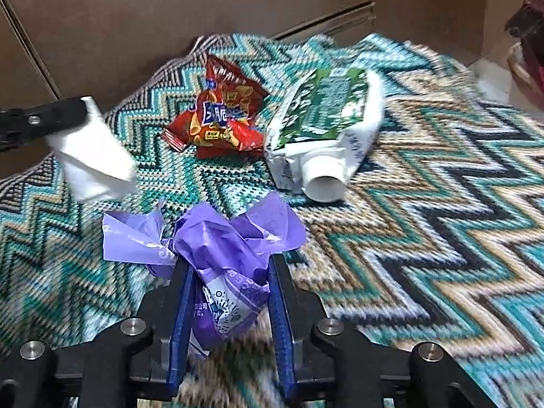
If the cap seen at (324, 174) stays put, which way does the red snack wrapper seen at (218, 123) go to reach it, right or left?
right
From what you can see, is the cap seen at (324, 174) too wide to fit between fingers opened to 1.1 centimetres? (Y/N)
Y.
